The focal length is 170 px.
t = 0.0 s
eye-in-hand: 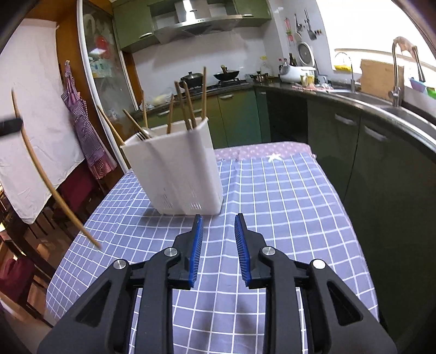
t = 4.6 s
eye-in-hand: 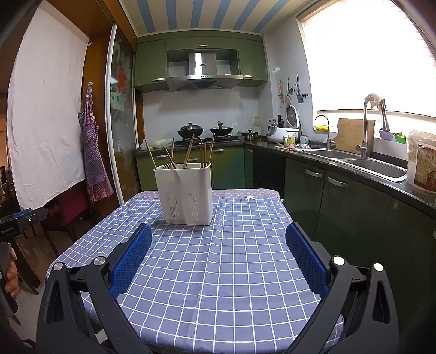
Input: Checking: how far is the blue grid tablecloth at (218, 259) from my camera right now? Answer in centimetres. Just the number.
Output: 31.3
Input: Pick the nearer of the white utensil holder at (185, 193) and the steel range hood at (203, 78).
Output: white utensil holder
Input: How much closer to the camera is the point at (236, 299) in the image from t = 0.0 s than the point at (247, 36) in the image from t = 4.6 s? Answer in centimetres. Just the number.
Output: 151.1
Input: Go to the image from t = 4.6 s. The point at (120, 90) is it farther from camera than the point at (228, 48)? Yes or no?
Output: no
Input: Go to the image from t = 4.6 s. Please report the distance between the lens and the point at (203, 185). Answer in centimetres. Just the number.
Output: 39.9
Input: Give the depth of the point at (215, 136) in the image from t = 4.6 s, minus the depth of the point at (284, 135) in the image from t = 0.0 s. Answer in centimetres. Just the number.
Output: 89.9
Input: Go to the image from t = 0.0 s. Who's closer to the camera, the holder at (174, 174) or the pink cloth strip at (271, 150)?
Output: holder
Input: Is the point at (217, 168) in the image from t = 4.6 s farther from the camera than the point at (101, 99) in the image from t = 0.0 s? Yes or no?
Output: yes
